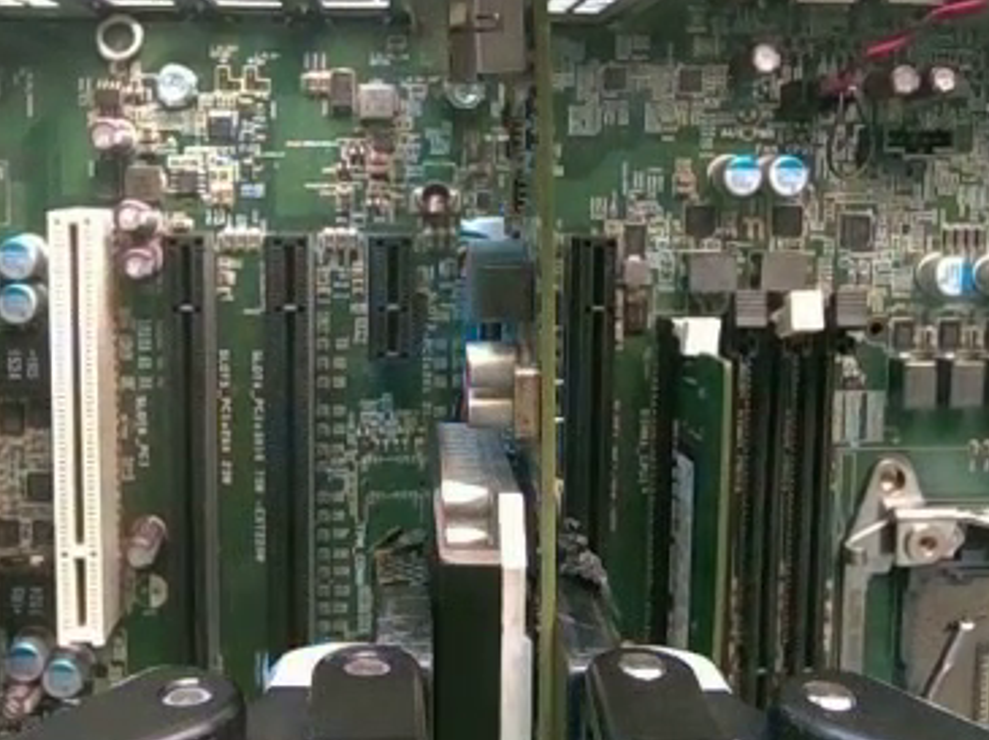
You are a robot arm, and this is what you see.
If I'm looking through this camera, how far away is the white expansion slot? ~0.207 metres
